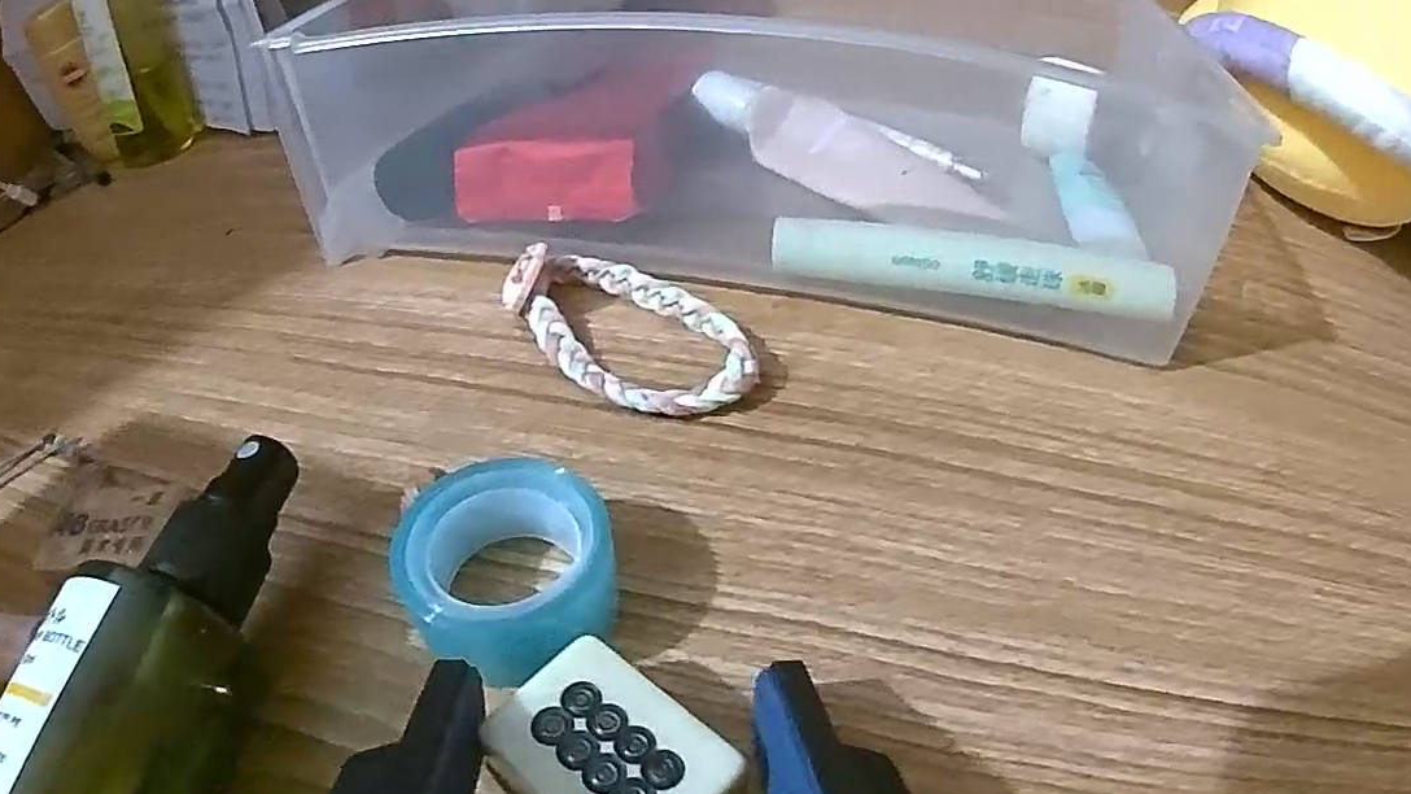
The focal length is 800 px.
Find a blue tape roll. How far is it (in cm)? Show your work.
Position in the image: (493, 501)
Opposite edges: (412, 621), (605, 507)
Apparent size = sqrt((605 - 412)^2 + (621 - 507)^2) = 224 px
Actual size: about 3.8 cm
Depth = focal length * actual size / apparent size = 800 * 3.8 / 224 = 13.6 cm
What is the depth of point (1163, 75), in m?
0.179
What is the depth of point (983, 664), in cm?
12.9
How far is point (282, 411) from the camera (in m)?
0.193
